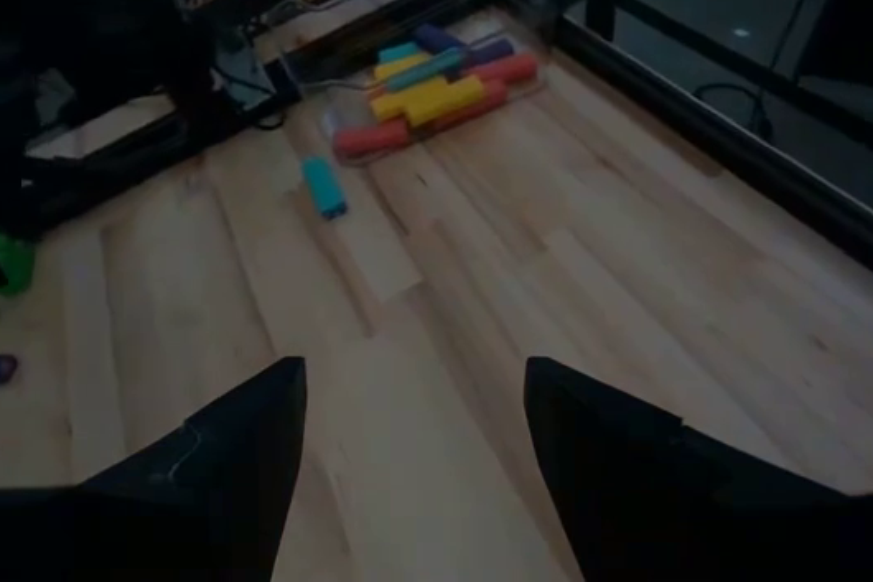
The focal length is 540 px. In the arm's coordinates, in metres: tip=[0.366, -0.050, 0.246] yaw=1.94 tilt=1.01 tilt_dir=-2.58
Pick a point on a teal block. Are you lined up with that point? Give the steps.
Teal block: at (325, 192)
Going straight down, the gripper lands at: (515, 570)
Error right in the image ≈ -0.126 m
Error up in the image ≈ 0.323 m
Image right, in the arm's axes = (cos(yaw), sin(yaw)) = (cos(1.94), sin(1.94)) = (-0.361, 0.933)
Image up, in the arm's axes = (-sin(yaw), cos(yaw)) = (-0.933, -0.361)
Move = error right * image right + error up * image up = -0.126 * (-0.361, 0.933) + 0.323 * (-0.933, -0.361) = (-0.256, -0.234) m
New position = tip + move = (0.366, -0.050) + (-0.256, -0.234) = (0.110, -0.284) m
Distance to move = sqrt((-0.256)^2 + (-0.234)^2) = 0.347 m
Lined up (within 0.02 m)? 0.347 >= 0.02, so no
